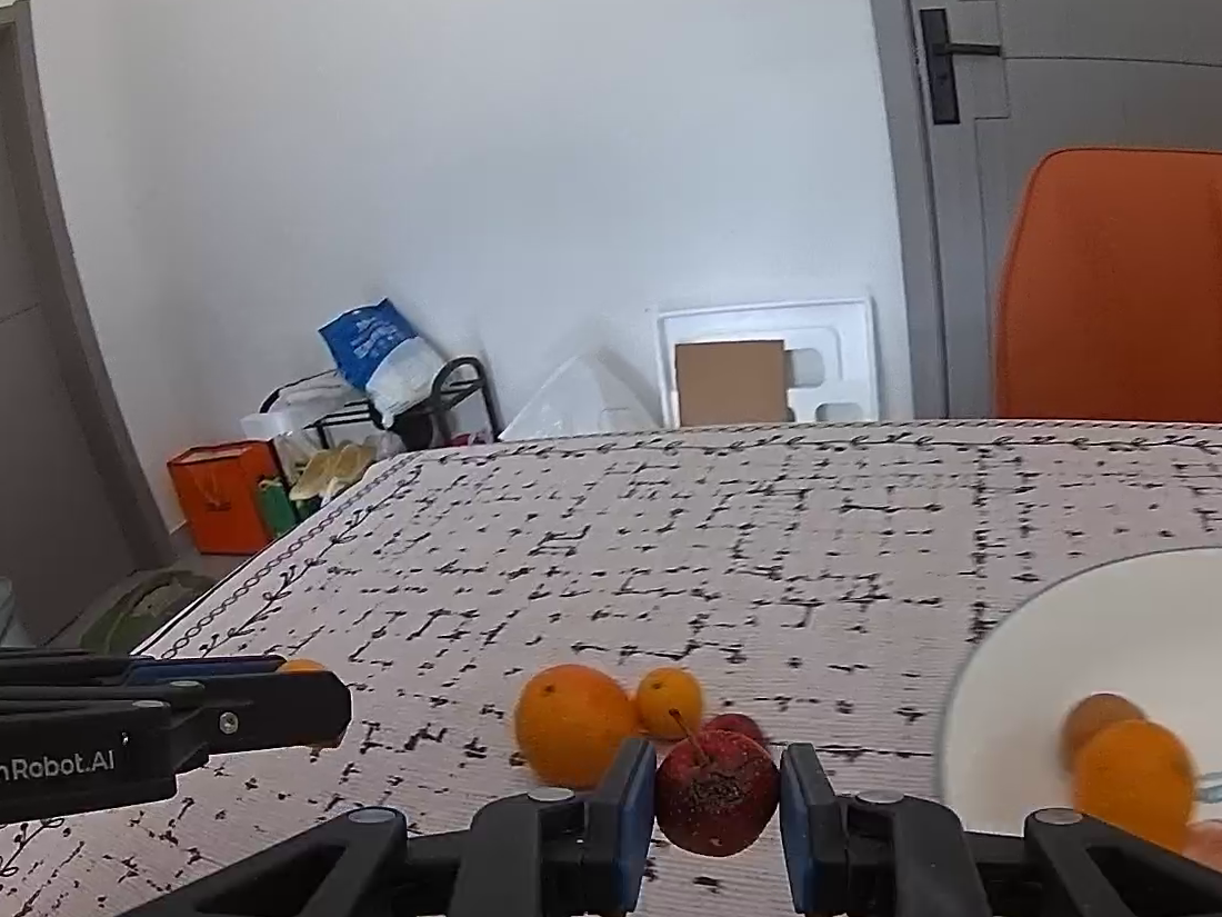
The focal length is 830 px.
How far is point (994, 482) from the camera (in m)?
0.401
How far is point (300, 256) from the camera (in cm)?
190.7
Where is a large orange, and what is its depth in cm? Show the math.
Pixel: (573, 711)
Opposite edges: (533, 768), (608, 676)
Span in the image = sqrt((608 - 533)**2 + (768 - 676)**2) = 119 px
Real span ~ 3.9 cm
Depth = focal length * real span / span in the image = 830 * 3.9 / 119 = 27.2 cm
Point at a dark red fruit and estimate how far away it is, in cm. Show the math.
Pixel: (714, 781)
Opposite edges: (717, 729), (717, 856)
Span in the image = 856 - 729 = 127 px
Real span ~ 2.0 cm
Depth = focal length * real span / span in the image = 830 * 2.0 / 127 = 13.1 cm
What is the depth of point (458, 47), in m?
1.549
